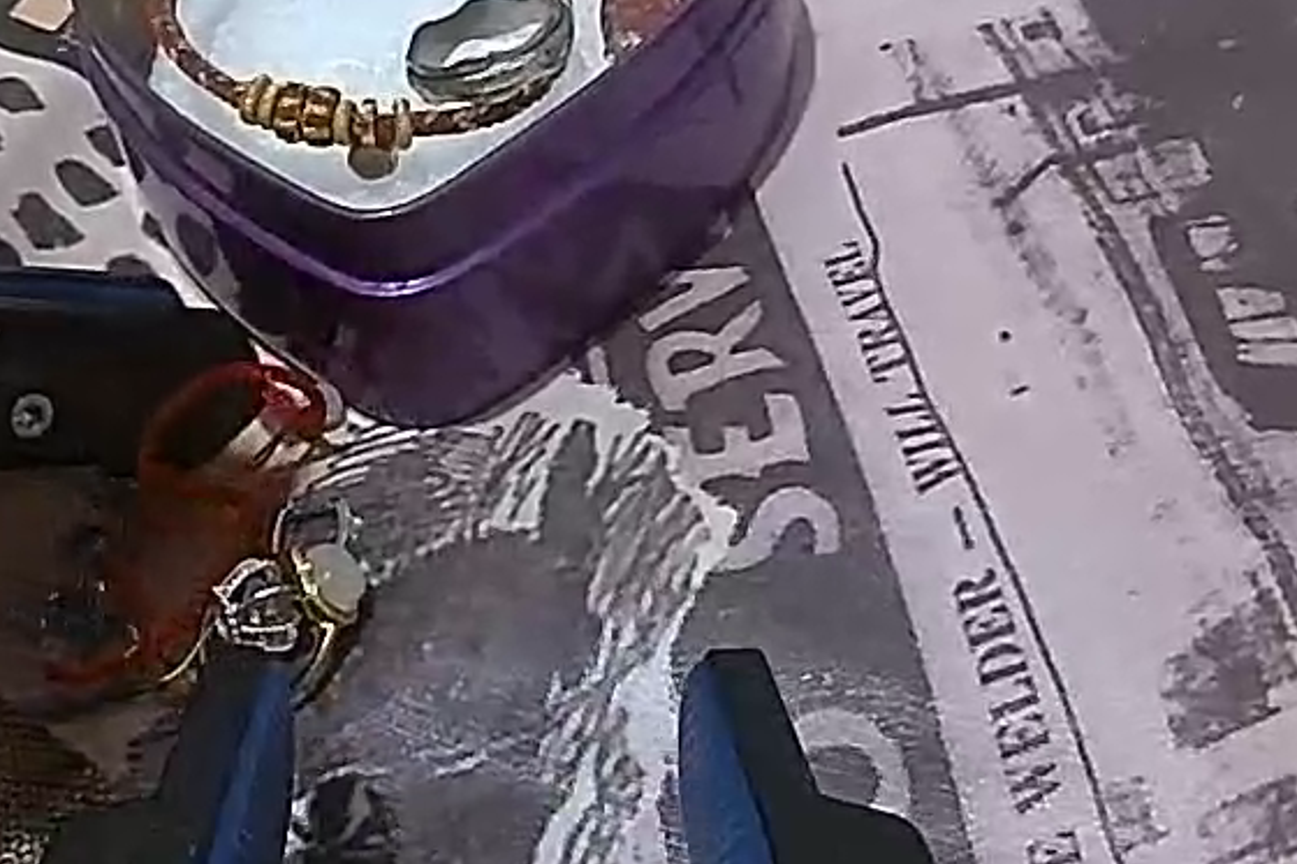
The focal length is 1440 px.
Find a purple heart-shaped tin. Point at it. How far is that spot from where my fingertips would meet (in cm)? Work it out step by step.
Where the fingertips would meet: pixel (478, 738), depth ≈ 12.9 cm
Purple heart-shaped tin: pixel (466, 290), depth ≈ 15.7 cm
Forward = object depth − fingertip depth = 15.7 − 12.9 = 2.8 cm
Right of the fingertips ≈ -0.1 cm
Down from the fingertips ≈ -4.2 cm
Distance = √(forward² + right² + down²) = √(2.8² + (-0.1)² + (-4.2)²) = 5.0 cm
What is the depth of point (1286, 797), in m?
0.115
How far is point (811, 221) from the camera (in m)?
0.179
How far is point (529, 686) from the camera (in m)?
0.142
